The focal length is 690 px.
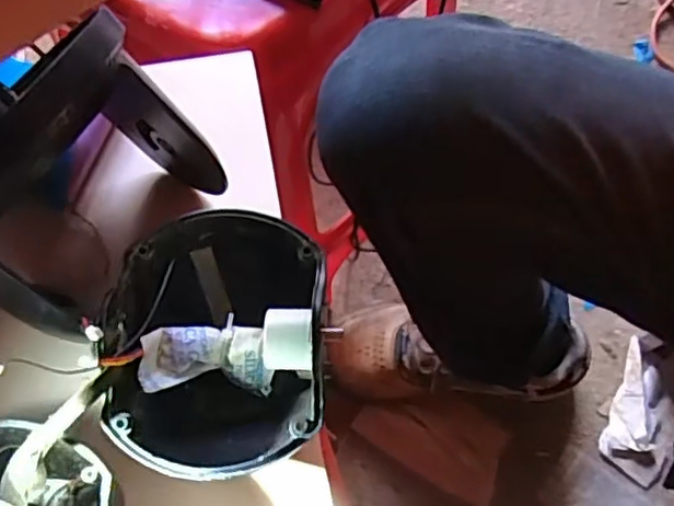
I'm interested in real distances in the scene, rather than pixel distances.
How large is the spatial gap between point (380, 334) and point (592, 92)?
422 mm

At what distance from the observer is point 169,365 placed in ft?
0.945

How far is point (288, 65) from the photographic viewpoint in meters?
0.463

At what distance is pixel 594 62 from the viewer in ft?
1.257

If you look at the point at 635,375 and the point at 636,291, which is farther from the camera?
the point at 635,375

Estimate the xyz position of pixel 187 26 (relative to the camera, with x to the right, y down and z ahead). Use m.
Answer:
(-0.092, -0.139, 0.424)

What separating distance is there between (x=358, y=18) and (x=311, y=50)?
4.2 centimetres

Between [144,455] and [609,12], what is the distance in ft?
2.989

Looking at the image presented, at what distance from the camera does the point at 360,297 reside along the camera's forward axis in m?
0.814

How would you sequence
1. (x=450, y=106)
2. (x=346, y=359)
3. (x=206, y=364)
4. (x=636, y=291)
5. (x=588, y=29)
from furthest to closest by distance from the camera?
(x=588, y=29) → (x=346, y=359) → (x=636, y=291) → (x=450, y=106) → (x=206, y=364)

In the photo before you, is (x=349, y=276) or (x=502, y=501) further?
(x=349, y=276)

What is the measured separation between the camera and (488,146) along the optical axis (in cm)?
35.7

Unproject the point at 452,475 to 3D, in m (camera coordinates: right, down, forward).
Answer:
(0.123, 0.237, 0.733)

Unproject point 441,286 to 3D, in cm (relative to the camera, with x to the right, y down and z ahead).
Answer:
(7.7, 2.5, 50.7)

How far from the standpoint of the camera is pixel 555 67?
0.367 meters

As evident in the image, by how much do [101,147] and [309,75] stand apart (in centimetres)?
17.7

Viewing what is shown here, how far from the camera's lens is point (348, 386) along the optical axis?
753 mm

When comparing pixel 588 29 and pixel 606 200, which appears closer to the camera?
pixel 606 200

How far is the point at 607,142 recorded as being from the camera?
0.367 meters

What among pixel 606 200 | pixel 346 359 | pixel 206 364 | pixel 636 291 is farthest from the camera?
pixel 346 359

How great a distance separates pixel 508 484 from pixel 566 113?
0.495 meters

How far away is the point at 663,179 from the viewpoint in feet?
1.258

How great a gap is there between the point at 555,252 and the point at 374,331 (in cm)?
35.3
